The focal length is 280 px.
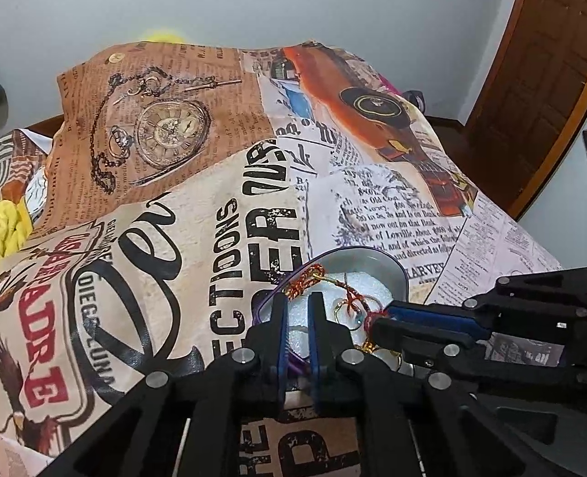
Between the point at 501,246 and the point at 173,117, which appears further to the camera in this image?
the point at 173,117

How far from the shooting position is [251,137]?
0.37 m

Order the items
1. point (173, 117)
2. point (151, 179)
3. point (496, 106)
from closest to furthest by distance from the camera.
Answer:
1. point (151, 179)
2. point (173, 117)
3. point (496, 106)

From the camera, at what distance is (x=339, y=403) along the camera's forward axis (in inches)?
2.63

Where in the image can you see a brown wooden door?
(551,73)

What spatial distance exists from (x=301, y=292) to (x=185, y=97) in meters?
0.42

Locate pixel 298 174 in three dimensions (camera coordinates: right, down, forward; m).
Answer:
(0.005, -0.062, 0.269)

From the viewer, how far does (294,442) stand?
0.394 feet

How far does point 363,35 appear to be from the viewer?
1.17 m

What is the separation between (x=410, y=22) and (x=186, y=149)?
1.54m

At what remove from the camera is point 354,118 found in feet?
1.72

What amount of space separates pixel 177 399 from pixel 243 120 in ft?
1.28

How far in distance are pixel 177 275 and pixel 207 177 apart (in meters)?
0.11

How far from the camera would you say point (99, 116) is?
0.35 metres

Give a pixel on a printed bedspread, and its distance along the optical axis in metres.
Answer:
[217,228], 0.223 metres

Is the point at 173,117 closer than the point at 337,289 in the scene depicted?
No

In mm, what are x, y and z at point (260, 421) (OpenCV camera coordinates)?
(-19, 104, 135)

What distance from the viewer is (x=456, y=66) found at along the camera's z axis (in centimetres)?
142.8

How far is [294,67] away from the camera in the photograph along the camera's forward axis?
58.6 cm
